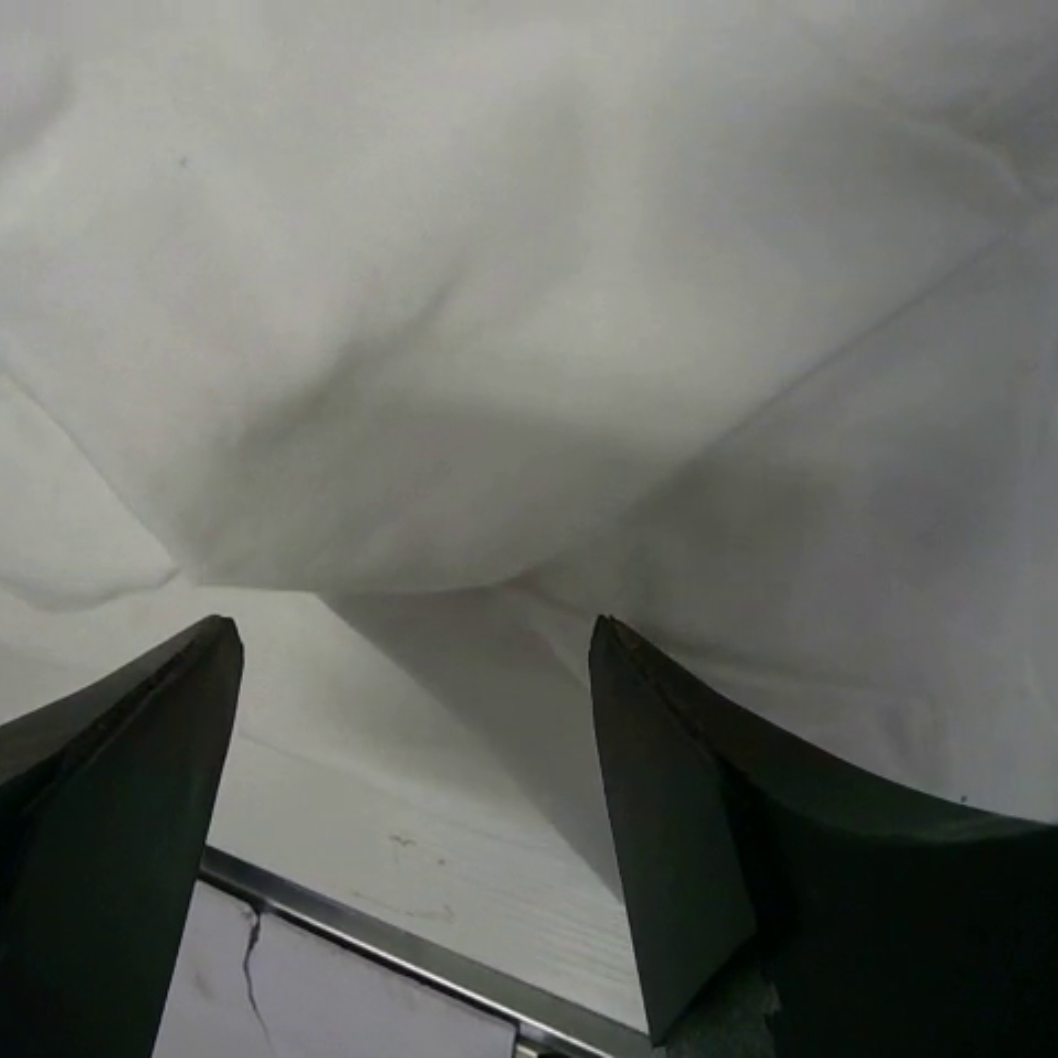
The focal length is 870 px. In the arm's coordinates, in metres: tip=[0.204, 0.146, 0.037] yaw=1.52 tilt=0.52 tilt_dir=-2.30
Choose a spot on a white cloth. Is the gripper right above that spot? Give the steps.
White cloth: at (358, 296)
Spot straight below the gripper: (474, 560)
Gap right in the picture ≈ -0.022 m
Gap up in the picture ≈ 0.050 m
Picture right, in the arm's axes = (cos(yaw), sin(yaw)) = (cos(1.52), sin(1.52)) = (0.051, 0.999)
Picture up, in the arm's axes = (-sin(yaw), cos(yaw)) = (-0.999, 0.051)
Move = gap right × picture right + gap up × picture up = -0.022 × (0.051, 0.999) + 0.050 × (-0.999, 0.051) = (-0.051, -0.019) m
Target = tip + move = (0.204, 0.146) + (-0.051, -0.019) = (0.153, 0.127) m
Distance to move = √((-0.051)² + (-0.019)²) = 0.054 m
Lined up (within 0.02 m)? 0.054 ≥ 0.02, so no
